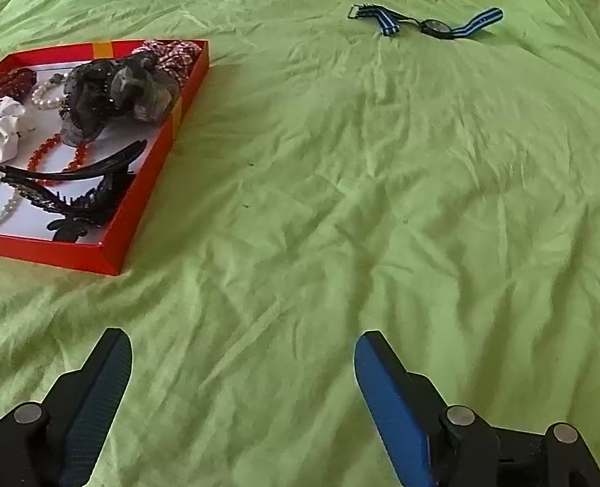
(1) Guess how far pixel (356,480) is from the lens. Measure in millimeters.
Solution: around 156 mm
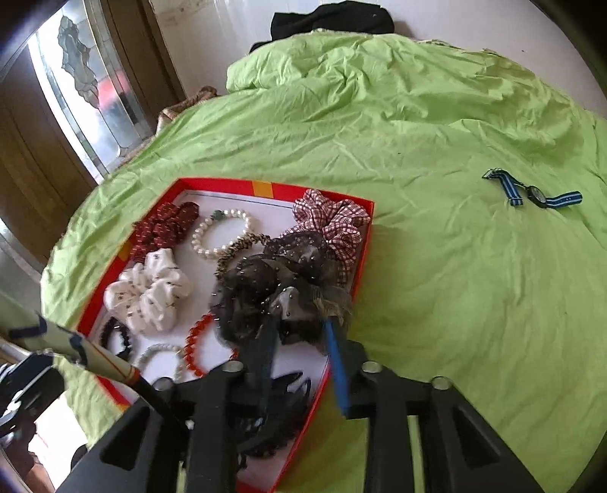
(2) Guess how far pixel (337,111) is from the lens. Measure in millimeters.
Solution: around 377 mm
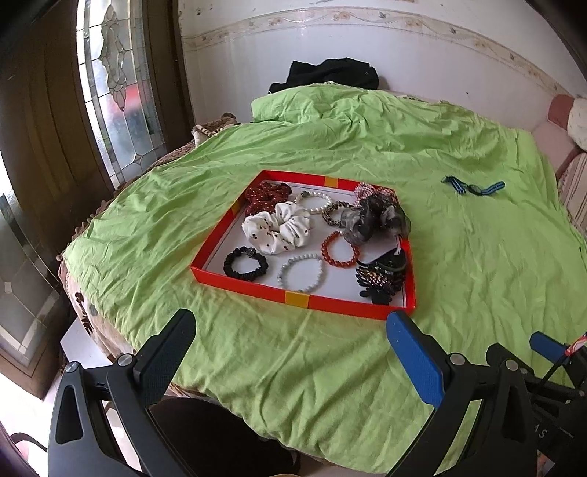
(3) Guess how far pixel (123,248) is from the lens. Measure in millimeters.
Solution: around 307 mm
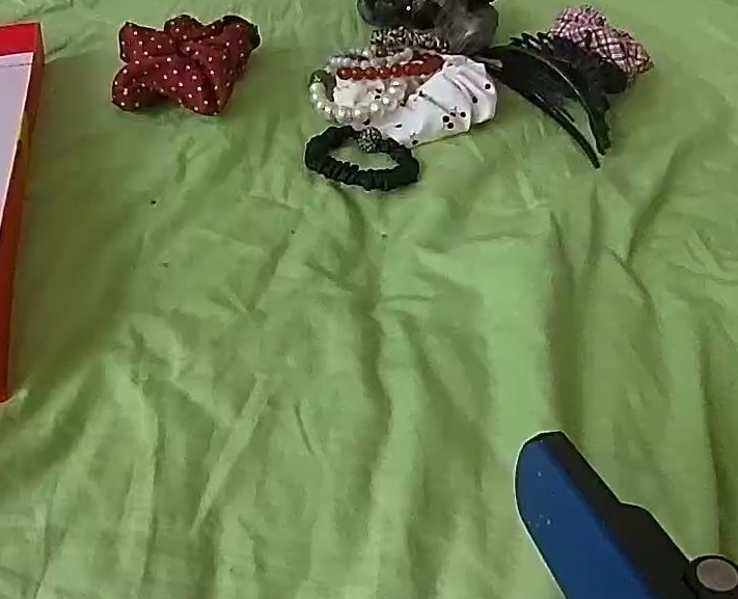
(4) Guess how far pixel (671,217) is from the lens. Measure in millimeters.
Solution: around 328 mm
